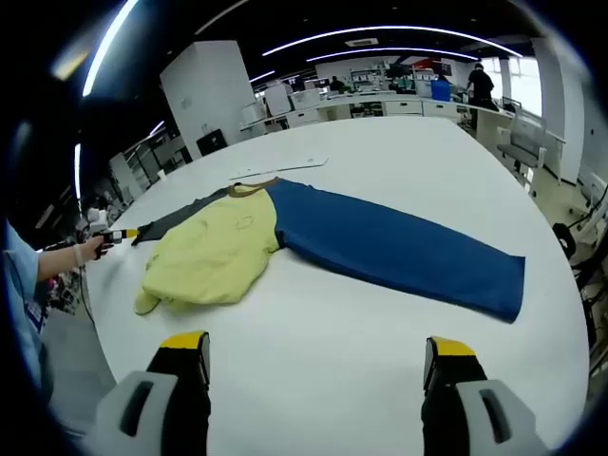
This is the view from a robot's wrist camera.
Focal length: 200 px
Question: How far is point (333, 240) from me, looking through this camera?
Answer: 9.3 inches

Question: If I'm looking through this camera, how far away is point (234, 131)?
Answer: 95.2 inches

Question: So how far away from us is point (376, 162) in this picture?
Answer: 15.2 inches

